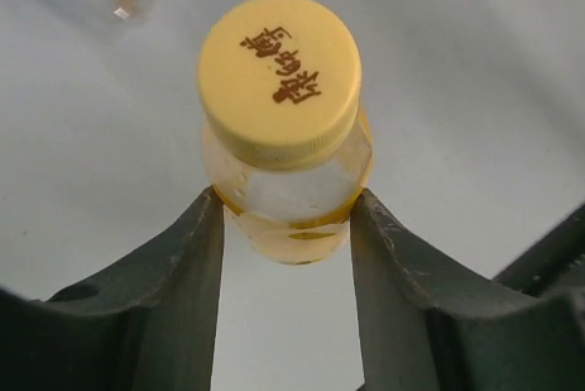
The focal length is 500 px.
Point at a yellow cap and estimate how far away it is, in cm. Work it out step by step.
Pixel: (279, 75)
Endpoints: (199, 82), (360, 82)
Size in pixels = 360 - 199 = 161 px
True size ≈ 2.9 cm
Depth = focal length · true size / size in pixels = 500 · 2.9 / 161 = 9.0 cm
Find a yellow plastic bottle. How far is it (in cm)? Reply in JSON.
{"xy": [287, 148], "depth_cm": 8.6}
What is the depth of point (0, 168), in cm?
33.2
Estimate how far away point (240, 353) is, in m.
0.343
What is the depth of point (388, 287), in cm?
8.2
